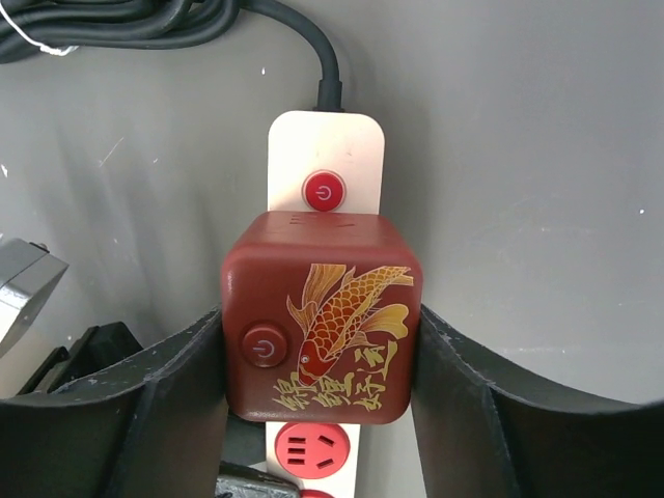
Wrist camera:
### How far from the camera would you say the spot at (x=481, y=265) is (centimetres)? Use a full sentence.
The camera depth at the spot at (x=481, y=265) is 19.1 centimetres.

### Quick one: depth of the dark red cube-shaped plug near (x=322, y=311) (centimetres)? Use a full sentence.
Relative to the camera, the dark red cube-shaped plug near (x=322, y=311) sits at a depth of 11.0 centimetres.

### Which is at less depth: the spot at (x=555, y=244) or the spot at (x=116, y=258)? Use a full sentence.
Of the spot at (x=555, y=244) and the spot at (x=116, y=258), the one in front from the camera's view is the spot at (x=555, y=244).

